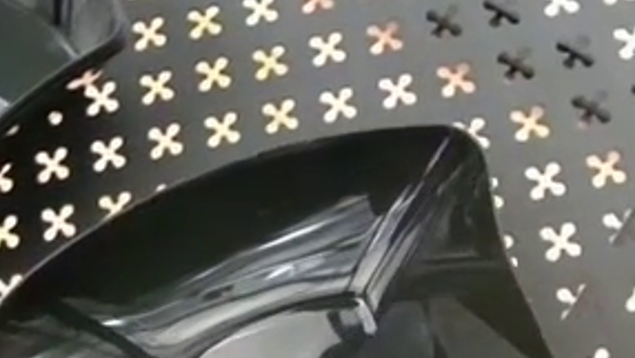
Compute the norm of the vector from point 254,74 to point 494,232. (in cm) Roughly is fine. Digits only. 5
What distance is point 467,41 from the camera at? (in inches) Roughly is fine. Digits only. 5
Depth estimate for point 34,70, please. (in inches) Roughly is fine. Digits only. 6
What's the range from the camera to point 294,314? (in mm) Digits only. 123
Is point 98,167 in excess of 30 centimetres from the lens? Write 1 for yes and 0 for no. 0
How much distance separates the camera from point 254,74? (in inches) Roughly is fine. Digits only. 6
